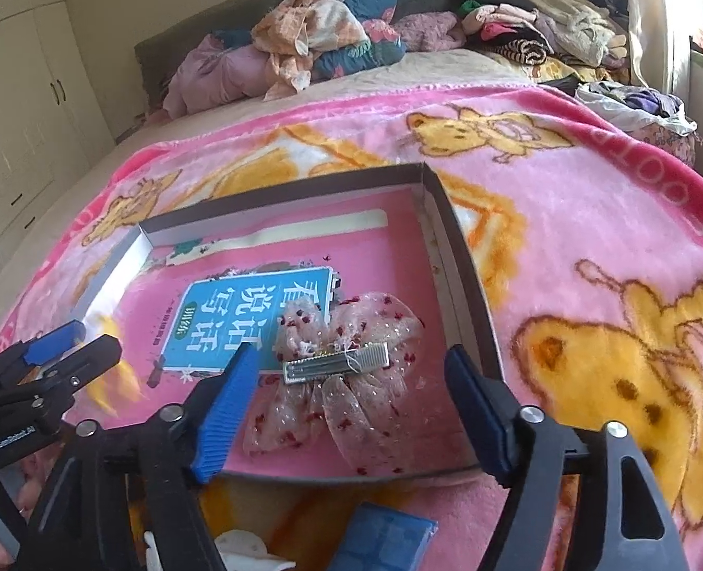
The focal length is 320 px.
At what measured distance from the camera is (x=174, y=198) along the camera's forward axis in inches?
16.00

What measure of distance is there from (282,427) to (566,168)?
0.34 metres

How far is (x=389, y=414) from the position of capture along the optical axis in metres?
0.12

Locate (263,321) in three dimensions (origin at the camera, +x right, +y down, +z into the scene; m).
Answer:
(-0.056, 0.024, 0.201)

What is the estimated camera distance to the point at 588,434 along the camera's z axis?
0.07 m

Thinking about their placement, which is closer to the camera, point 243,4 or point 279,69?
point 279,69

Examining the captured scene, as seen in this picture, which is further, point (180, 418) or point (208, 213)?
point (208, 213)

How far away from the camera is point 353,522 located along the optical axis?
96mm

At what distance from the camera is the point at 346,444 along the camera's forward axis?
11.7cm

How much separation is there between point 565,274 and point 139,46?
2.67 metres

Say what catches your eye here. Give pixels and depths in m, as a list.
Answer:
- bow clip (339, 369): 0.134 m

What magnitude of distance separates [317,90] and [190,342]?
869mm

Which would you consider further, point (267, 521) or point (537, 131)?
point (537, 131)

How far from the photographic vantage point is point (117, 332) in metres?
0.22

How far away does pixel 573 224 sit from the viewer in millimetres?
209

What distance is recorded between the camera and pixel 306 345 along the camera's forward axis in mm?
149

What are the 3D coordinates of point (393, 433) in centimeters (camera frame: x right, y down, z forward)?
(1.7, 5.9, 11.7)

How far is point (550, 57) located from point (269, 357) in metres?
1.59
